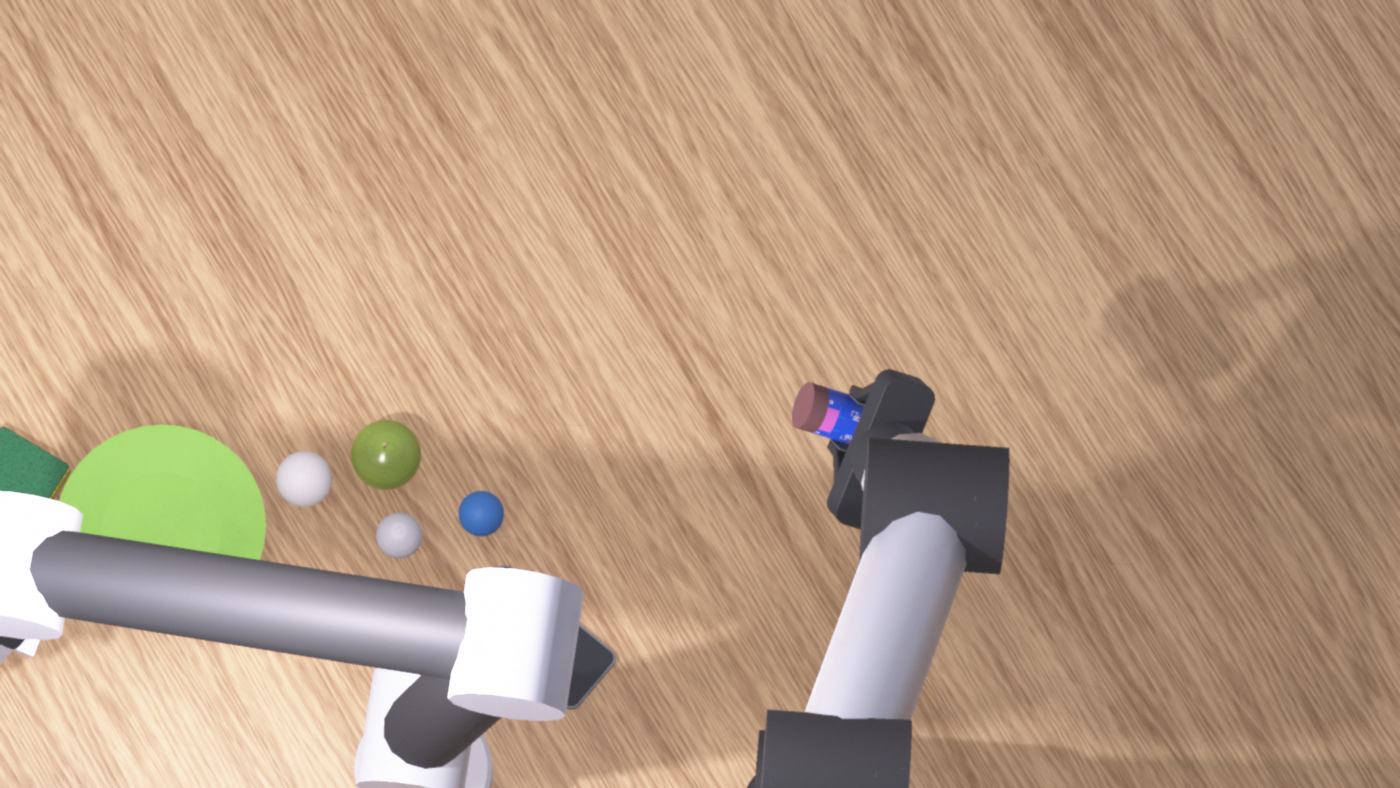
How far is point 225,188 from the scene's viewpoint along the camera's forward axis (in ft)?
18.576

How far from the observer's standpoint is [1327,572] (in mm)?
5589

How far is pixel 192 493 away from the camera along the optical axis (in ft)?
18.327

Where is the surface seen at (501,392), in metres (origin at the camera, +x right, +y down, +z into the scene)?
(-0.187, -0.001, 5.618)

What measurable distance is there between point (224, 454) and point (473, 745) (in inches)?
14.38

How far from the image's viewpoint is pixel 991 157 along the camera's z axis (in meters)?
5.681

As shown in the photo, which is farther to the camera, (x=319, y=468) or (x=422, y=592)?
(x=319, y=468)

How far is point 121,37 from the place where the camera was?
18.689 ft

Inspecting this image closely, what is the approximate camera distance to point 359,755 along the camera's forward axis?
5.498 meters

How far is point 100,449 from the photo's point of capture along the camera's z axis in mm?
5581

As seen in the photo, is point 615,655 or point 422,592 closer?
point 422,592

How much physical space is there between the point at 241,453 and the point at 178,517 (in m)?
0.085

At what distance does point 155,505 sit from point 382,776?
43.7 centimetres

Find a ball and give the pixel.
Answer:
(399, 535)

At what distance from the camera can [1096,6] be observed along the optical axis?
5.719 metres

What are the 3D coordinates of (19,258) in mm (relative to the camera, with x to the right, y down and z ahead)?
(-642, -128, 5642)

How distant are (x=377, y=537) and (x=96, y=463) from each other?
27.4cm
